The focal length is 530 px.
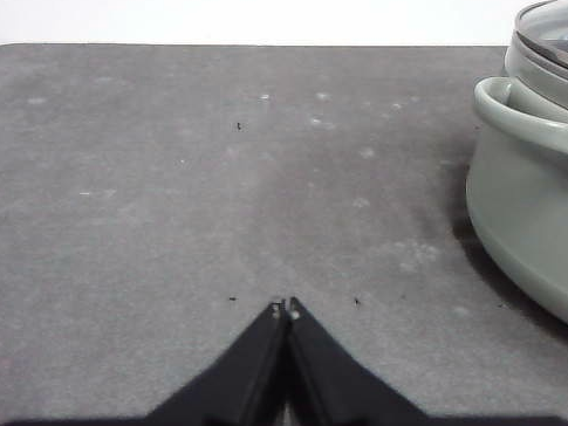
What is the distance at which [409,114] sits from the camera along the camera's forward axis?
0.556m

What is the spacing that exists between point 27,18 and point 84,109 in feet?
0.937

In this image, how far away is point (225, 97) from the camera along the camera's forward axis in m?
0.589

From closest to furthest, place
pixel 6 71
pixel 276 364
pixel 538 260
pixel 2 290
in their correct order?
pixel 276 364
pixel 538 260
pixel 2 290
pixel 6 71

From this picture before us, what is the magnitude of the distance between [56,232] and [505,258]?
289 millimetres

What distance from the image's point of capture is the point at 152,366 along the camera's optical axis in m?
0.272

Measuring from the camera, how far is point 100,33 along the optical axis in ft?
2.471

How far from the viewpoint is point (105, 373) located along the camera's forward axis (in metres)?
0.268

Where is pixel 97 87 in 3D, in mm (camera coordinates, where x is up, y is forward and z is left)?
(144, 607, 212)

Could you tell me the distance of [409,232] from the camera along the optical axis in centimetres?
37.8

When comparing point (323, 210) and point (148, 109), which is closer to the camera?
point (323, 210)

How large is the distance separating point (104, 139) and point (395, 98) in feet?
1.028

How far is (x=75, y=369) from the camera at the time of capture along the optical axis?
27.0 centimetres

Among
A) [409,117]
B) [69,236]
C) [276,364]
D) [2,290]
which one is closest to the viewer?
[276,364]

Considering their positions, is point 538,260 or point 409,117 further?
point 409,117

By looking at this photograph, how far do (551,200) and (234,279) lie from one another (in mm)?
181

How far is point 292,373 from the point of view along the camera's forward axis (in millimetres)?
107

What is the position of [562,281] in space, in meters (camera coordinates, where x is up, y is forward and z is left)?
(-0.034, 0.268, -0.139)

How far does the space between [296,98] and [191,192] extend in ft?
0.734

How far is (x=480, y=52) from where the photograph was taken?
2.454 ft

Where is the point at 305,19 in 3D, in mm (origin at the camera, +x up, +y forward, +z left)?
(277, 757, -30)

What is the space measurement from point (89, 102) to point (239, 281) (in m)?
0.340

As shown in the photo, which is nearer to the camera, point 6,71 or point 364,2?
point 6,71
